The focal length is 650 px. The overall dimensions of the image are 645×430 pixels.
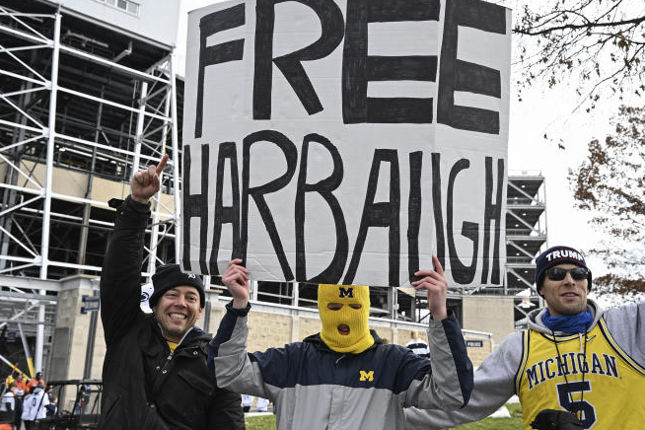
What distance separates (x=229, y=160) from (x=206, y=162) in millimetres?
139

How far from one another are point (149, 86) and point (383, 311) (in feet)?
81.3

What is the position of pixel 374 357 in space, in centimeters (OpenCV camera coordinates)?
(25, 69, 312)

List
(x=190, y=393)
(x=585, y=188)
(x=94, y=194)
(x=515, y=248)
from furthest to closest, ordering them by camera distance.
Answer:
(x=515, y=248)
(x=94, y=194)
(x=585, y=188)
(x=190, y=393)

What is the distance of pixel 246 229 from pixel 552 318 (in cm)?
166

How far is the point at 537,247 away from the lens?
65.4 m

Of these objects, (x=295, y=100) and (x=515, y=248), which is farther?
(x=515, y=248)

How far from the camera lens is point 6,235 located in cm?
2973

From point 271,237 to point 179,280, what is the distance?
530 mm

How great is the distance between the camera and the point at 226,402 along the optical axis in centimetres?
319

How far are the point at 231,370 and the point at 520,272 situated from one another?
2737 inches

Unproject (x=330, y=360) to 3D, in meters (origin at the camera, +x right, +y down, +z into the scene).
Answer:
(0.04, 0.71, 3.14)

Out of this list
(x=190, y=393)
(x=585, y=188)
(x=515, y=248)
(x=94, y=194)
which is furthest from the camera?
(x=515, y=248)

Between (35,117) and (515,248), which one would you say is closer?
(35,117)

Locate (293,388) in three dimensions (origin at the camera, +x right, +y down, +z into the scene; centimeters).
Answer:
(-14, 84, 314)

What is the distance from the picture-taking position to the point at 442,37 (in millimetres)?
3535

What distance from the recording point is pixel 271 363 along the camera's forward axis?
317 cm

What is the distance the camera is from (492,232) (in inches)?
132

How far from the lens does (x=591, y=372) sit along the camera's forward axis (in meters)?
3.02

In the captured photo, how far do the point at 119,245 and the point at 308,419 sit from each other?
1.29 metres

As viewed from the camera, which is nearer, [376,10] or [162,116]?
[376,10]

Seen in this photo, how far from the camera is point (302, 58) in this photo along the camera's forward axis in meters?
3.64

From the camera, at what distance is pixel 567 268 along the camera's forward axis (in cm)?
322
